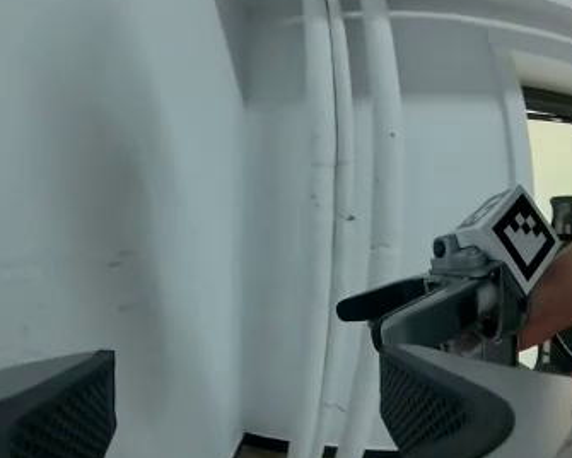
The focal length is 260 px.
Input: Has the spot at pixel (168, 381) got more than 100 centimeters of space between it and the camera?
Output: Nope.
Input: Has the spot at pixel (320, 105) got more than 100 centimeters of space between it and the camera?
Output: Nope.
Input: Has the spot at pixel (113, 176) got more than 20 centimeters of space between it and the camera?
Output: Yep.
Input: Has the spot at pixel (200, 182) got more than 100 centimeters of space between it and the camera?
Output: Nope.
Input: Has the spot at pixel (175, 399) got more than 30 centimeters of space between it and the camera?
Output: Yep.
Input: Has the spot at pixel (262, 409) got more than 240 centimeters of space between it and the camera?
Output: Nope.
